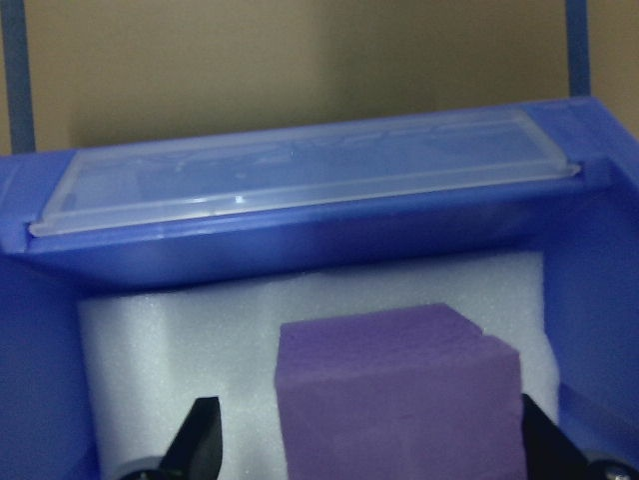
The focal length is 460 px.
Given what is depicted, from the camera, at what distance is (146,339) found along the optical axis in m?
0.175

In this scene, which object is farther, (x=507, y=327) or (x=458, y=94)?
(x=458, y=94)

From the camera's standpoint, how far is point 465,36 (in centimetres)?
20.0

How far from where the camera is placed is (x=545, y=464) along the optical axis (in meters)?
0.104

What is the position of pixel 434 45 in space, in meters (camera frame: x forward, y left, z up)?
(0.200, -0.048, 0.084)

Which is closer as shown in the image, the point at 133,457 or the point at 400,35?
the point at 133,457

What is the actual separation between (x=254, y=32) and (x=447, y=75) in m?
0.085

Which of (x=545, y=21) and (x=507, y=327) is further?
(x=545, y=21)

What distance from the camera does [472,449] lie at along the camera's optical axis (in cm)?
11.6

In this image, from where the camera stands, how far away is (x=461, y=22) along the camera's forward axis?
20.0 cm

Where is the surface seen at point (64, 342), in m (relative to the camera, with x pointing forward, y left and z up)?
(0.164, 0.092, -0.036)

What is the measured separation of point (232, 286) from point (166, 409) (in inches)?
2.09

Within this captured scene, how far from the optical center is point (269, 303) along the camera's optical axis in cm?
17.6

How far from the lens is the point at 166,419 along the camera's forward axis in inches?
6.92

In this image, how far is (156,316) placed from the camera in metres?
0.175

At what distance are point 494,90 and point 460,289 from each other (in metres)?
0.090

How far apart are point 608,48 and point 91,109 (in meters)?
0.226

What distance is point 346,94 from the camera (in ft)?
0.653

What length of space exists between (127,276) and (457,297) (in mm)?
122

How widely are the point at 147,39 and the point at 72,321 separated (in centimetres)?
11.8

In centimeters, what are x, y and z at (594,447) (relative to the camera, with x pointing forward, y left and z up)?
(16.6, -9.7, -7.4)
